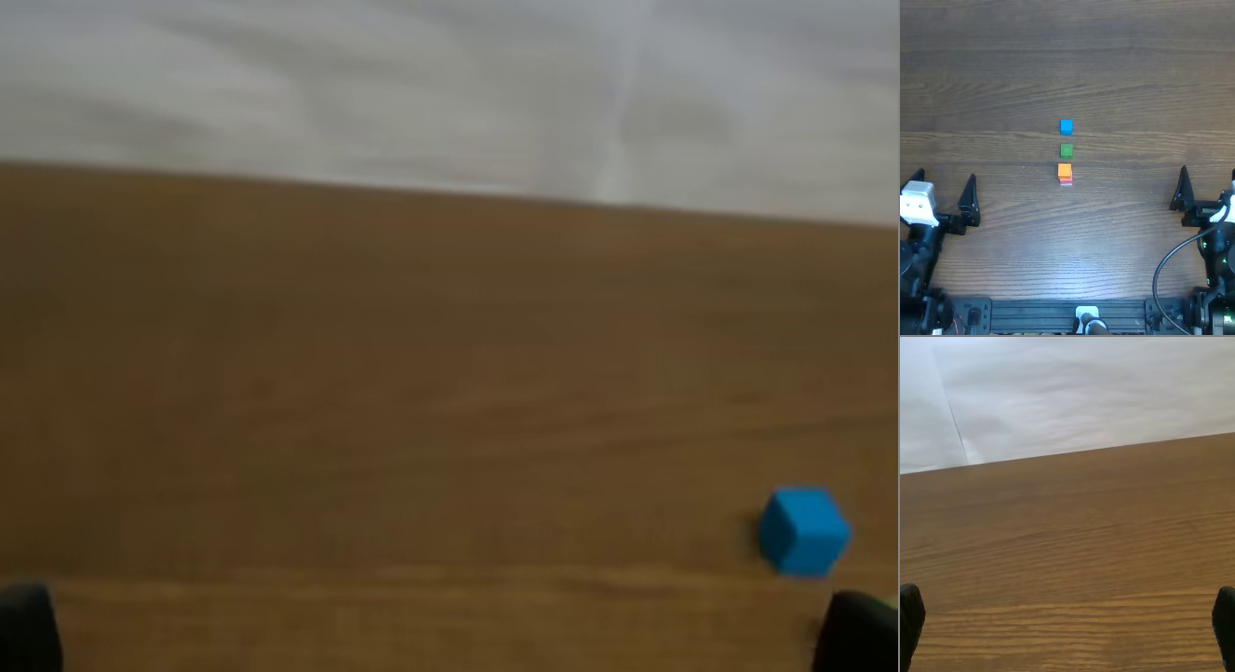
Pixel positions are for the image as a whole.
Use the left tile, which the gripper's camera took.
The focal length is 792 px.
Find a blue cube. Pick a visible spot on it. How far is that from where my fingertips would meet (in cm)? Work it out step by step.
Where the fingertips would meet: at (430, 639), depth ≈ 9.6 cm
Blue cube: at (803, 531), depth ≈ 33.8 cm
Ahead = object depth - fingertip depth = 33.8 - 9.6 = 24.2 cm
Right of the fingertips ≈ 16.2 cm
Down from the fingertips ≈ 4.4 cm
Distance = sqrt(ahead^2 + right^2 + down^2) = sqrt(24.2^2 + 16.2^2 + 4.4^2) = 29.5 cm
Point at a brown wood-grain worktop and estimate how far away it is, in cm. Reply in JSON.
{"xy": [276, 395], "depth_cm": 40.6}
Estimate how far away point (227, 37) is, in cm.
56.0
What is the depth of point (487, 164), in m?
0.642
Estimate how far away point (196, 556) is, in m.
0.315
